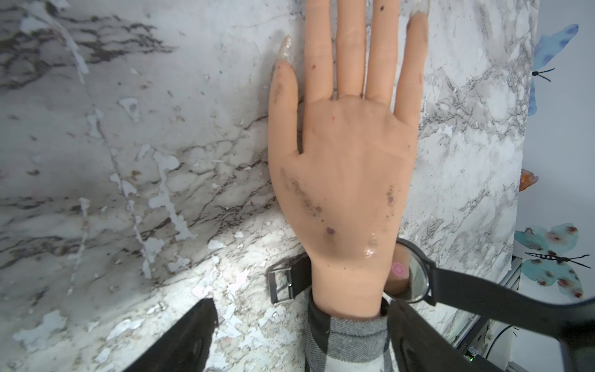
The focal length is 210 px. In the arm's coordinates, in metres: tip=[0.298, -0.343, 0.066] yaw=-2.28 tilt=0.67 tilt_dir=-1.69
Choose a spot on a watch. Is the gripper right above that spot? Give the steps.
Watch: pixel (416, 277)
Going straight down, the gripper lands at: (257, 264)
Gap right in the picture ≈ 0.111 m
Gap up in the picture ≈ -0.022 m
Picture right, in the arm's axes = (cos(yaw), sin(yaw)) = (cos(-2.28), sin(-2.28)) = (-0.651, -0.759)
Picture up, in the arm's axes = (-sin(yaw), cos(yaw)) = (0.759, -0.651)
Move = gap right × picture right + gap up × picture up = 0.111 × (-0.651, -0.759) + (-0.022) × (0.759, -0.651) = (-0.089, -0.070) m
Goal = tip + move = (0.298, -0.343) + (-0.089, -0.070) = (0.209, -0.413) m
Distance to move = √((-0.089)² + (-0.070)²) = 0.113 m
Lined up (within 0.02 m)? 0.113 ≥ 0.02, so no
